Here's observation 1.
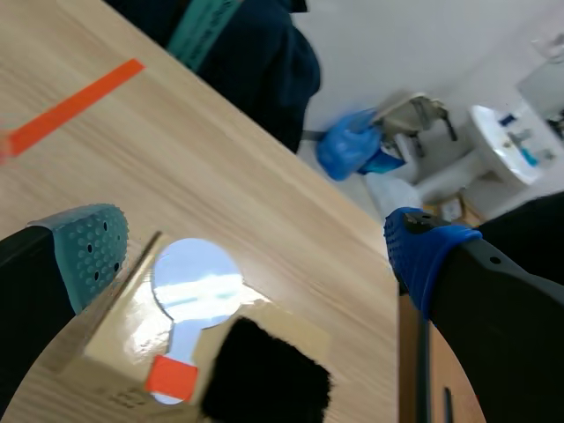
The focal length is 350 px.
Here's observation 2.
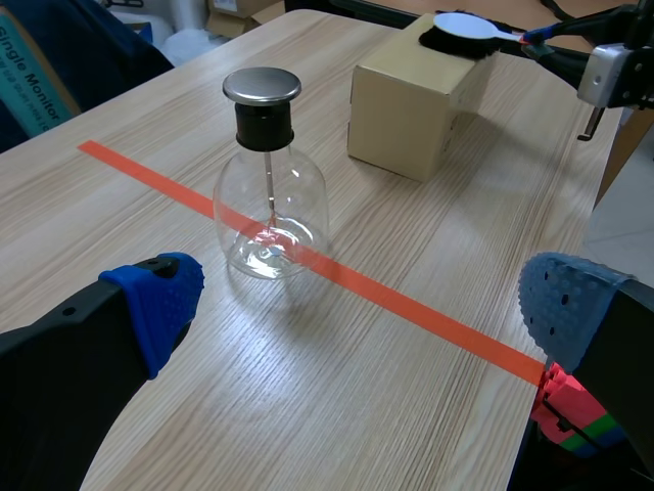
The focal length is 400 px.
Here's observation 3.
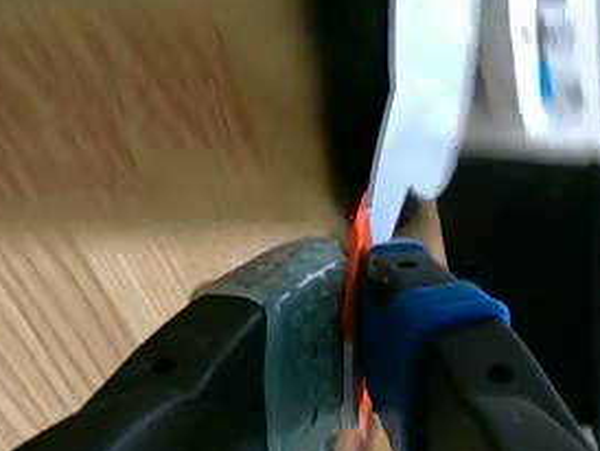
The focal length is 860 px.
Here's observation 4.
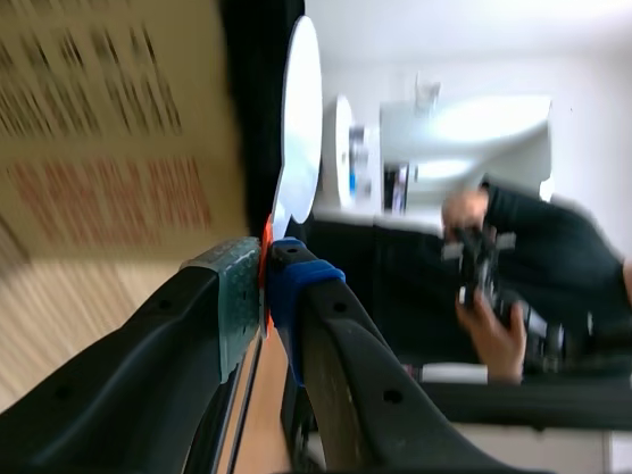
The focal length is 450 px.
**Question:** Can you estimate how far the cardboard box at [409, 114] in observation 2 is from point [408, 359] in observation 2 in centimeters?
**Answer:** Approximately 23 cm.

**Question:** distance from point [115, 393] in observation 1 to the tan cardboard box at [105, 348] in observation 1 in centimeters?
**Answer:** About 7 cm, straight-line.

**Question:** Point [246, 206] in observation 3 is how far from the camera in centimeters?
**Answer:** That's 16 cm.

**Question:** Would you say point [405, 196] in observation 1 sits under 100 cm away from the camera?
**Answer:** No.

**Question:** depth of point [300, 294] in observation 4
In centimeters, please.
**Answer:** Maybe 9 cm.

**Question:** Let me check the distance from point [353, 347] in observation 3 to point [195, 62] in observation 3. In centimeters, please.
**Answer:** That's roughly 5 cm.

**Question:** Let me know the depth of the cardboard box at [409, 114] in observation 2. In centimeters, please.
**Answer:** Looks like 38 cm.

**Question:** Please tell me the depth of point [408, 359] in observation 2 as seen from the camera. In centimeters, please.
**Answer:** About 30 cm from the camera.

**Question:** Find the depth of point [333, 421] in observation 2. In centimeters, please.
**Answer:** It's 27 cm away.

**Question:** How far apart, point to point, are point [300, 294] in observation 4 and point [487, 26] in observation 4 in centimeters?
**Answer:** Around 224 cm, point to point.

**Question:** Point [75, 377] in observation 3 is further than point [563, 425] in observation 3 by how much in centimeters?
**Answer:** by 17 cm

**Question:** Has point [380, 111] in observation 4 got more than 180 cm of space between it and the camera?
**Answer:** Yes.

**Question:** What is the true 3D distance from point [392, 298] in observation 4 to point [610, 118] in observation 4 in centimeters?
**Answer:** approx 195 cm

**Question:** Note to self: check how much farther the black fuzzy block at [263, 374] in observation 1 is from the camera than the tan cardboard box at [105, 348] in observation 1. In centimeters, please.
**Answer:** About 4 cm further away.

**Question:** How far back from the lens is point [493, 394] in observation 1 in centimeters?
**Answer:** That's 7 cm.

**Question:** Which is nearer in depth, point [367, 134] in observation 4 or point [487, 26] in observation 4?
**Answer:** Point [487, 26] in observation 4 is closest.

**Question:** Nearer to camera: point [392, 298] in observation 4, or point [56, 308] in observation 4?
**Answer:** Point [56, 308] in observation 4 is nearer.

